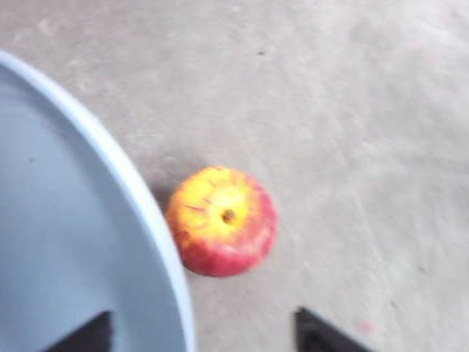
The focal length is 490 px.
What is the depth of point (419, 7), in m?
0.611
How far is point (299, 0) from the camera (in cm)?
53.1
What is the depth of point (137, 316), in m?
0.211
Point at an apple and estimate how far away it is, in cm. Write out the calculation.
Location: (221, 214)
Endpoints: (203, 169), (242, 271)
Size in the image = sqrt((242 - 203)^2 + (271 - 169)^2) = 109 px
Real size ≈ 7.5 cm
Distance from the camera = focal length * real size / size in the image = 490 * 7.5 / 109 = 33.7 cm
